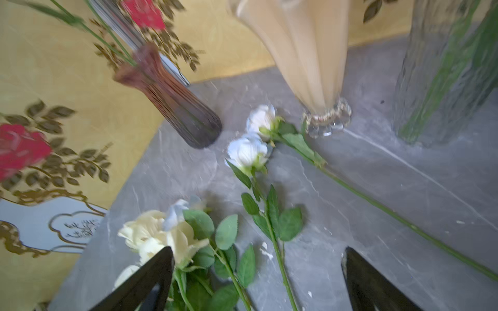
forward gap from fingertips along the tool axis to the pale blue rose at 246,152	21.3 cm.
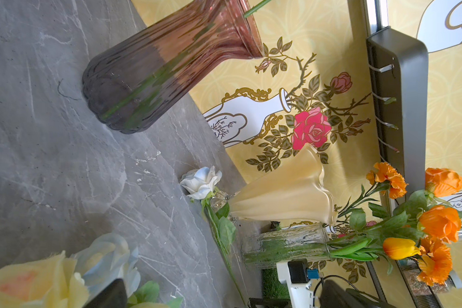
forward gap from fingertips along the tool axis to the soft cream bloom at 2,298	0.7 cm.
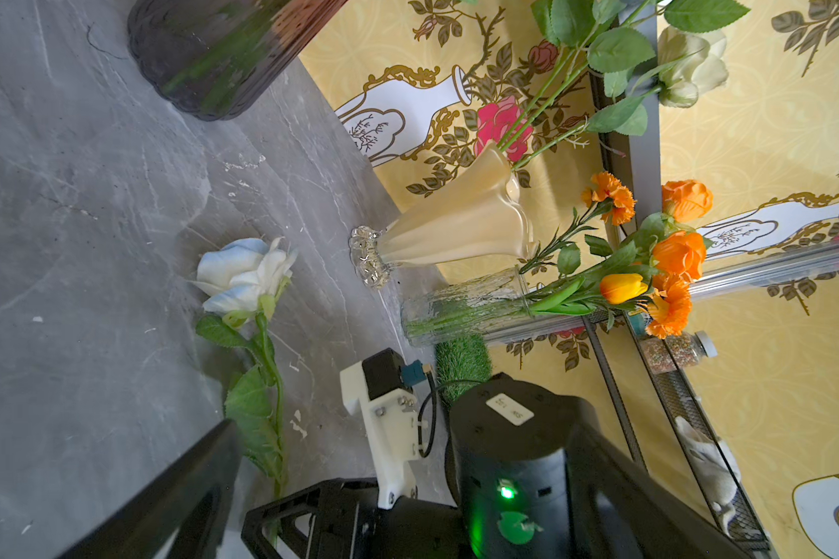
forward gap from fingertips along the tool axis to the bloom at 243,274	14.4 cm.
